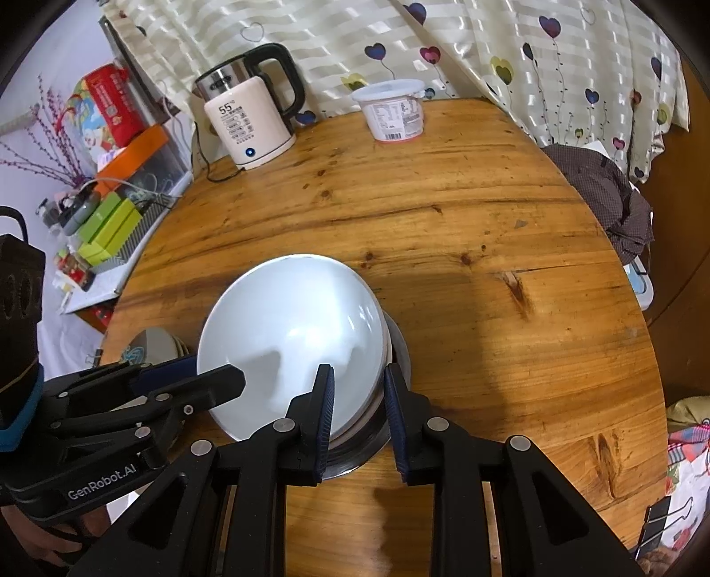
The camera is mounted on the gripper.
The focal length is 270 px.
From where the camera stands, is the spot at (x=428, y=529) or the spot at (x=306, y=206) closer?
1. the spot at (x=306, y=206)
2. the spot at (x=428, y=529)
2.

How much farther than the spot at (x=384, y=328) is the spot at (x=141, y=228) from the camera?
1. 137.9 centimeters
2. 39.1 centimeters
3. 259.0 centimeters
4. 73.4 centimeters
2.

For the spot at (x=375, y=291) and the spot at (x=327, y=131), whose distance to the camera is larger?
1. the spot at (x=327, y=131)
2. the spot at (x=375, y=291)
1.

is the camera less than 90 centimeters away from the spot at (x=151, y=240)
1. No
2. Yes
2.

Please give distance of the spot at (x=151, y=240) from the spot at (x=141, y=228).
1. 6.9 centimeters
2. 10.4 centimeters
2.

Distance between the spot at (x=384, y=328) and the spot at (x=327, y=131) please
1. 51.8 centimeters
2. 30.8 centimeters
1.

